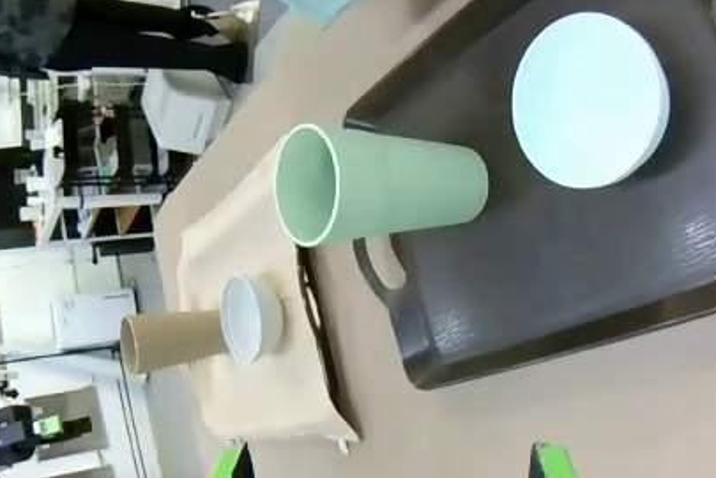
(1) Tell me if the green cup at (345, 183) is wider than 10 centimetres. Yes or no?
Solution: No
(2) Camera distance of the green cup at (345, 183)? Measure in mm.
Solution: About 420 millimetres
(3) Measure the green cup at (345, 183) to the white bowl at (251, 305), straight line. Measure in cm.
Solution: About 40.1 centimetres
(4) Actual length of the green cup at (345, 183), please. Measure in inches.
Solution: About 6.8 inches
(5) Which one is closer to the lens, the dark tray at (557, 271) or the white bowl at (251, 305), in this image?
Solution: The dark tray
